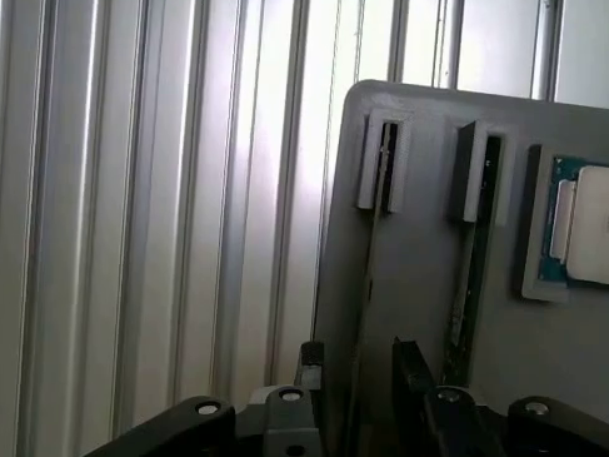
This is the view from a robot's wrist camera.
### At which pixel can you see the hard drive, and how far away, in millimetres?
This image doesn't seem to have a hard drive in it.

### Need depth of the spot at pixel [488, 49] from the camera.
Around 191 mm.

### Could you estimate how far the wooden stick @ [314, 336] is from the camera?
I don't see a wooden stick.

